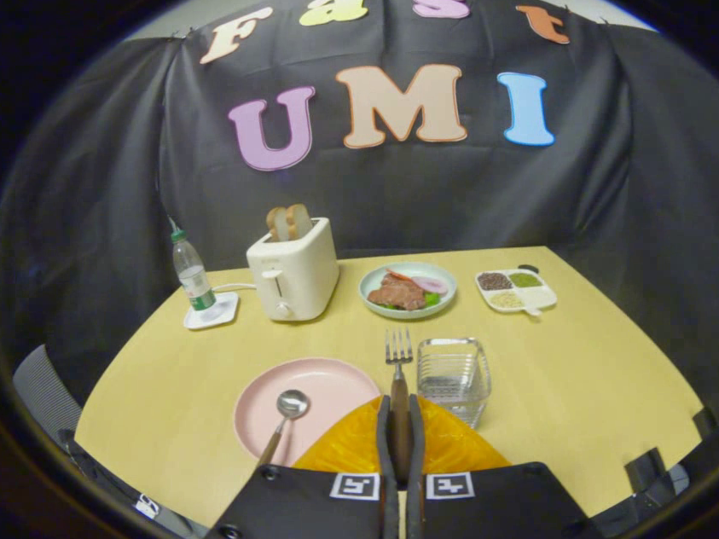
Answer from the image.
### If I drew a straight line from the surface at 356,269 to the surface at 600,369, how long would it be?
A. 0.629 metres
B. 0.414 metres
A. 0.629 metres

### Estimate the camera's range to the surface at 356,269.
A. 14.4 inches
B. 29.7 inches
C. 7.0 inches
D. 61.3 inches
B. 29.7 inches

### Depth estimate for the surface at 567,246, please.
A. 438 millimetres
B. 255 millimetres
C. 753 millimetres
C. 753 millimetres

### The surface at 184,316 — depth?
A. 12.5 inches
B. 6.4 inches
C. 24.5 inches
C. 24.5 inches

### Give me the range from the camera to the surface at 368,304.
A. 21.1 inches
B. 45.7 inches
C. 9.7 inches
A. 21.1 inches

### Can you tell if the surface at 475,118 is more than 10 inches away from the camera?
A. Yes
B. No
A. Yes

